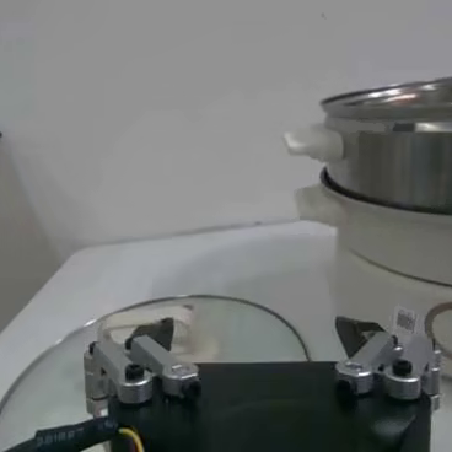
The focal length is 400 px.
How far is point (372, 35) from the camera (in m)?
0.610
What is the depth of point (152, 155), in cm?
67.8
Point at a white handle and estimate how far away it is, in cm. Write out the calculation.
Location: (313, 141)
Edges: (285, 143), (342, 143)
Size in pixels = 342 - 285 = 57 px
Real size ≈ 4.9 cm
Distance = focal length * real size / size in pixels = 400 * 4.9 / 57 = 34.4 cm
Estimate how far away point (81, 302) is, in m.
0.534
